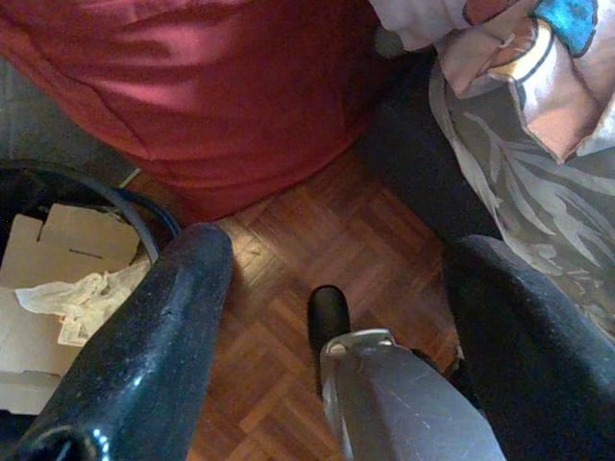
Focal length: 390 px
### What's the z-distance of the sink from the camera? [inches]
I can't find the sink in this picture.

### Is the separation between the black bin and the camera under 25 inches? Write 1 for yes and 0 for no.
1

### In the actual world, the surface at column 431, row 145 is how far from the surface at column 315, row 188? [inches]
Close to 10.1 inches.

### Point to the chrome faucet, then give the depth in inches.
I can't tell, because I don't see any chrome faucet.

